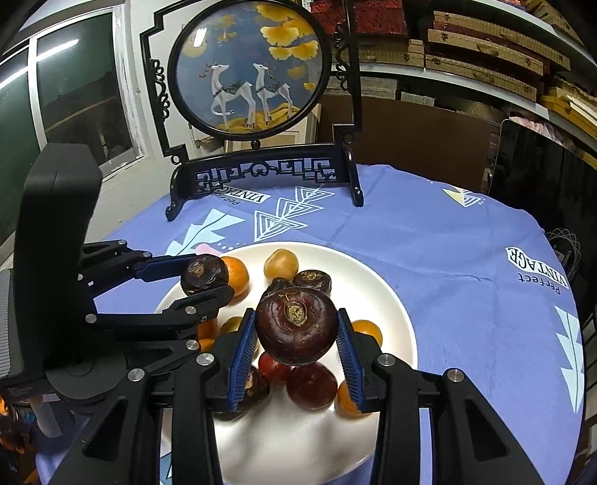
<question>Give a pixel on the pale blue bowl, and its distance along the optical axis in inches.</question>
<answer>I can't tell, because I don't see any pale blue bowl.</answer>
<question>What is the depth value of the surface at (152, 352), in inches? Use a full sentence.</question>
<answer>The surface at (152, 352) is at a depth of 3.5 inches.</answer>
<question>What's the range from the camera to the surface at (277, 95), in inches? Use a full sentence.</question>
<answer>The estimated depth of the surface at (277, 95) from the camera is 14.4 inches.</answer>
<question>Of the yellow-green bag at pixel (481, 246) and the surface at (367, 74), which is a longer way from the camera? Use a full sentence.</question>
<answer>This photo doesn't show any yellow-green bag.</answer>
